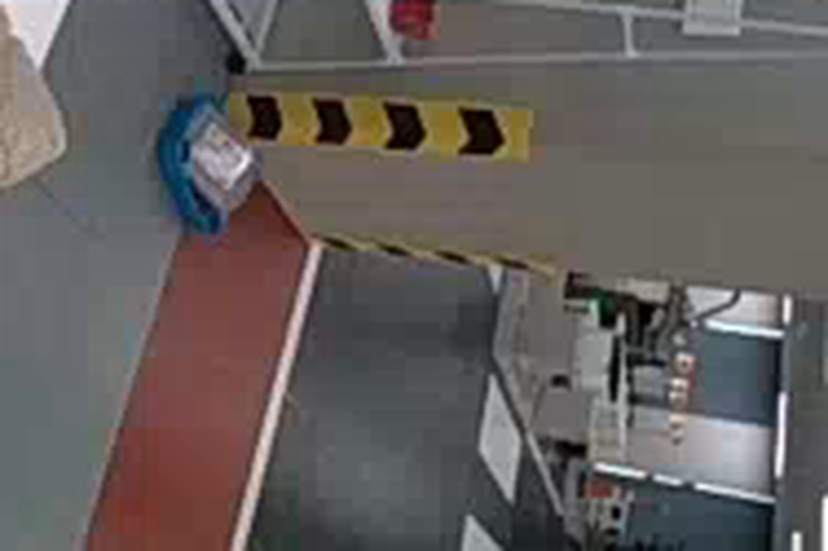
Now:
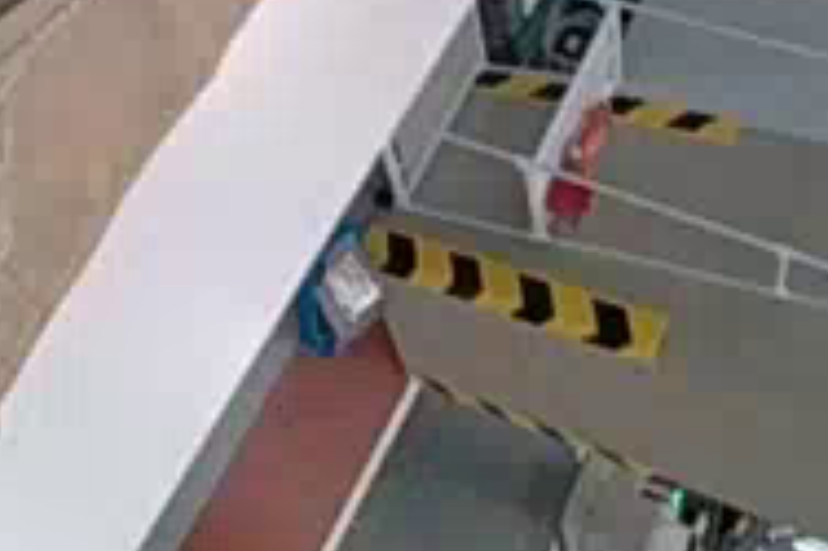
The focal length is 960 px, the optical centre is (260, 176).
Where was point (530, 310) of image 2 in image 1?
[402, 137]
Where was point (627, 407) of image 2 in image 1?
[516, 210]
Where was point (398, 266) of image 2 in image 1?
[265, 128]
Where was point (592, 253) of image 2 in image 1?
[448, 64]
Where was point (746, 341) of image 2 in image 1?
[609, 111]
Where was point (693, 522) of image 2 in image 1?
[614, 324]
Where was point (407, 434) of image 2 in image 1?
[319, 300]
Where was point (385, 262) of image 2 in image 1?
[251, 126]
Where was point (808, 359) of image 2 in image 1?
[669, 112]
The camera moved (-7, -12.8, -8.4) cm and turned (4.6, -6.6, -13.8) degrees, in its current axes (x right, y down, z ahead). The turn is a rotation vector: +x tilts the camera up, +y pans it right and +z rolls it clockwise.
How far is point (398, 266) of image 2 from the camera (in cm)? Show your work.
Same point in image 1: (265, 128)
Lens distortion: small
With the camera's turn undone = (265, 128) rotated by (-4.6, 6.6, 13.8) degrees = (377, 220)
Shift in y = 220 - 266 = -46 px
Pixels from centre = 220 - 176 = 44 px
Depth = (focal length · move down - pixels from centre · move ahead) / shift = (960 · (-12.8) - 44 · (-8.4)) / (-46) = (-12288 - (-369.6)) / (-46) = -11918.4 / (-46) = 259.1 cm
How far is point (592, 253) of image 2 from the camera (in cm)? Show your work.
Same point in image 1: (448, 64)
Lens distortion: small
With the camera's turn undone = (448, 64) rotated by (-4.6, 6.6, 13.8) degrees = (577, 201)
Shift in y = 201 - 253 = -52 px
Pixels from centre = 201 - 176 = 25 px
Depth = (focal length · move down - pixels from centre · move ahead) / shift = (960 · (-12.8) - 25 · (-8.4)) / (-52) = (-12288 - (-210)) / (-52) = -12078 / (-52) = 232.3 cm
